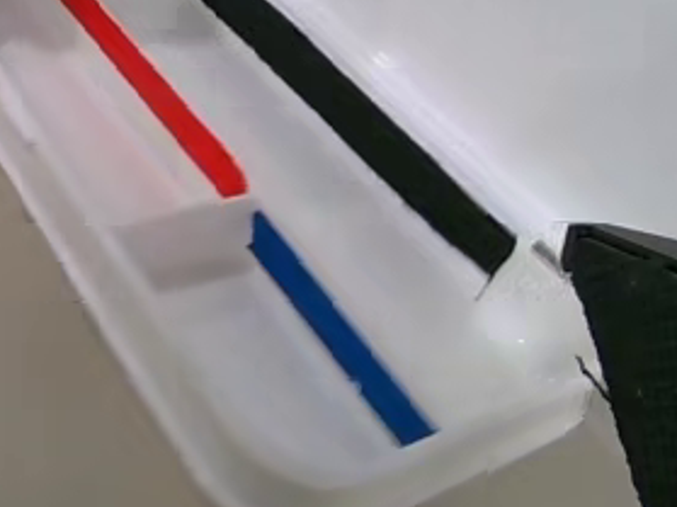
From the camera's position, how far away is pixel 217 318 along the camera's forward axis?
0.21 metres

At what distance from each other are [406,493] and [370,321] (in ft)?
0.18

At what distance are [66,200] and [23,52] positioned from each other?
80mm

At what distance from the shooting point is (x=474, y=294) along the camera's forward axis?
0.760ft

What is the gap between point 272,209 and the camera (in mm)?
231

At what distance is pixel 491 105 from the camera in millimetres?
237

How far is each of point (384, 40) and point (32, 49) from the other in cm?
9.3

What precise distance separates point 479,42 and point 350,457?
0.10 meters

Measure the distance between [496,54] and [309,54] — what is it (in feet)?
0.17

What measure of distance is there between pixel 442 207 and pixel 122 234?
79mm

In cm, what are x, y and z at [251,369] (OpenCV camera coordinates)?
(-1.9, 2.4, 20.2)

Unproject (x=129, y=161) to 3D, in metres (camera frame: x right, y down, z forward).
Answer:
(-0.050, -0.022, 0.227)

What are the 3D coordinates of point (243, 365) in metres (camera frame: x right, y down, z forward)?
(-0.020, 0.023, 0.202)

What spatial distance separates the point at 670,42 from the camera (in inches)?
7.94

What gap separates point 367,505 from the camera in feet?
0.54

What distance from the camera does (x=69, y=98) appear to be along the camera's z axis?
0.24 metres

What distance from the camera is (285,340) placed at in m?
0.21

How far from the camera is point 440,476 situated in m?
0.18
